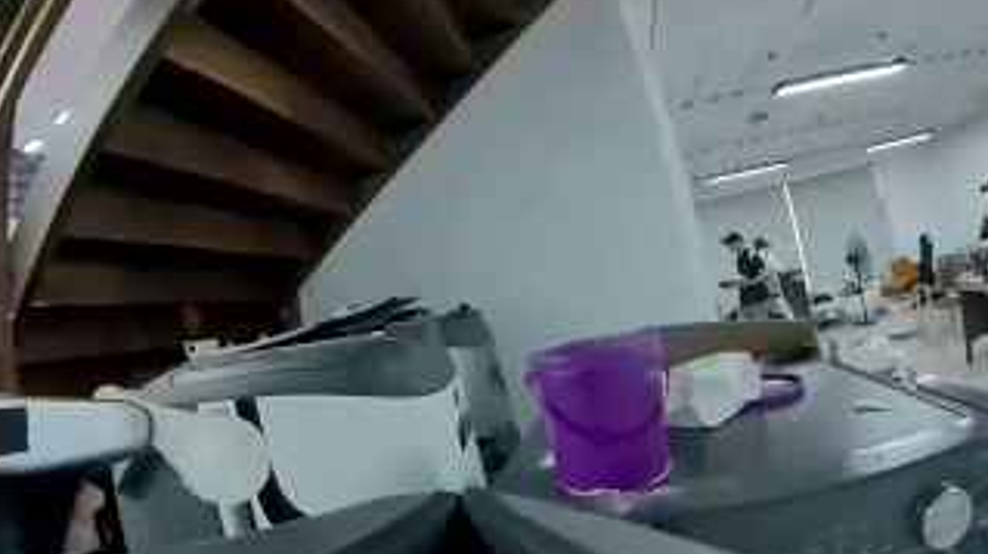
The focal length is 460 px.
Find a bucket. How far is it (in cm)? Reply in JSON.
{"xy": [599, 410], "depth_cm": 49.0}
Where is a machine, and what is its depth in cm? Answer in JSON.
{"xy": [887, 478], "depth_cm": 34.2}
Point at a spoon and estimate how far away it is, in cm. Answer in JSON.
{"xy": [209, 447], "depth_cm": 21.4}
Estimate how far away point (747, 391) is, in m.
0.665
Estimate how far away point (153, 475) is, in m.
0.665
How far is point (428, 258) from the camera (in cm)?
200.6
